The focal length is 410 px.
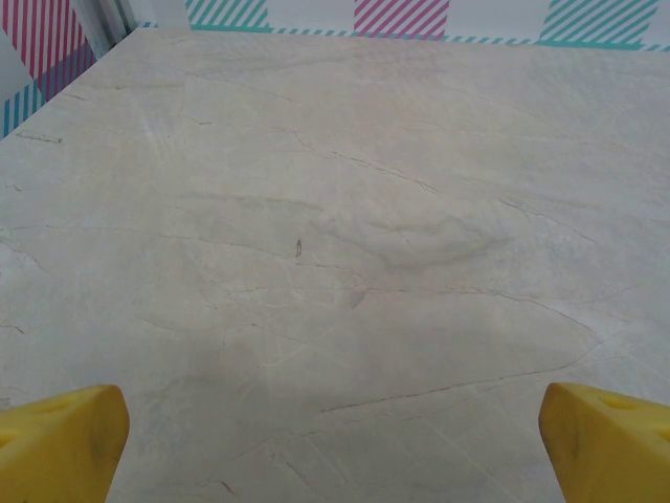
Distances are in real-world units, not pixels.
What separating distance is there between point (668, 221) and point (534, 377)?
0.128 metres

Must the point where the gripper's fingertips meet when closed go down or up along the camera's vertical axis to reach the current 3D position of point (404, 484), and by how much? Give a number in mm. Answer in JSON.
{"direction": "down", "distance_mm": 41}

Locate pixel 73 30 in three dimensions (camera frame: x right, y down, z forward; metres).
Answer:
(-0.252, -0.219, 0.401)

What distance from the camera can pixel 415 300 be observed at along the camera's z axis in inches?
7.19

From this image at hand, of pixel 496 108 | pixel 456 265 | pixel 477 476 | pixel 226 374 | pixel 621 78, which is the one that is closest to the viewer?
pixel 477 476

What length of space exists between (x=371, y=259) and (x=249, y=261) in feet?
0.193

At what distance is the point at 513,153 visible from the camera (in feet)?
0.827

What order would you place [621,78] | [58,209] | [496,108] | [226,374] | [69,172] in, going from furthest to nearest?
1. [621,78]
2. [496,108]
3. [69,172]
4. [58,209]
5. [226,374]

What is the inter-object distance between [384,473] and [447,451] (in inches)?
0.92

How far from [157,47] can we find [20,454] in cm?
38.9

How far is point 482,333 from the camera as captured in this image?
0.561ft

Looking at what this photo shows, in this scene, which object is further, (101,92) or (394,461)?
(101,92)

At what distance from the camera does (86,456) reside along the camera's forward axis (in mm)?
80

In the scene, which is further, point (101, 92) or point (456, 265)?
point (101, 92)

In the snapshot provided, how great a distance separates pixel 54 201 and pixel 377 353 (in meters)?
0.201

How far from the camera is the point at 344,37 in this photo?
372 millimetres

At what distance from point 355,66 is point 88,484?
329 mm

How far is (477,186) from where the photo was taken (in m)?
0.233

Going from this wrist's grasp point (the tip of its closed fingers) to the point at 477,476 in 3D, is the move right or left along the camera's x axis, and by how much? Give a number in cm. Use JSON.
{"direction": "right", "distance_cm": 4.9}

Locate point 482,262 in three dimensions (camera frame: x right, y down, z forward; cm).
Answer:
(7.3, 0.5, 19.6)

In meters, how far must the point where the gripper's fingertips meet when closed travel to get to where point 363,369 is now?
0.071

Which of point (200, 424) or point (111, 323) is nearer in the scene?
point (200, 424)

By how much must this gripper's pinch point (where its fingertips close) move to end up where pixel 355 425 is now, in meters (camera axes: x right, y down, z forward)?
(0.009, 0.027, 0.055)

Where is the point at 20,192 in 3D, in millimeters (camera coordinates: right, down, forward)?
(-181, -35, 238)

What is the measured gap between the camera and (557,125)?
0.271 metres

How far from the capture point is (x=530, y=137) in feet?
0.863

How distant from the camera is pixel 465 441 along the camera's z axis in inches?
5.64
